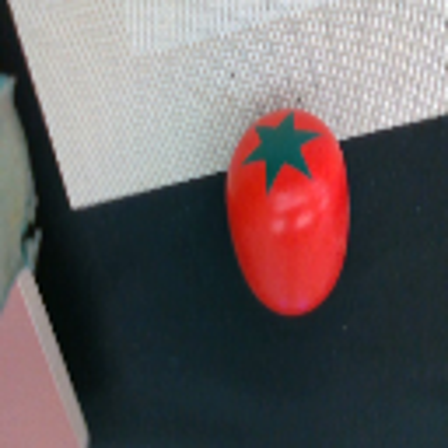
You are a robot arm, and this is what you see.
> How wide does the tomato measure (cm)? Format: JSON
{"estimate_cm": 4.7}
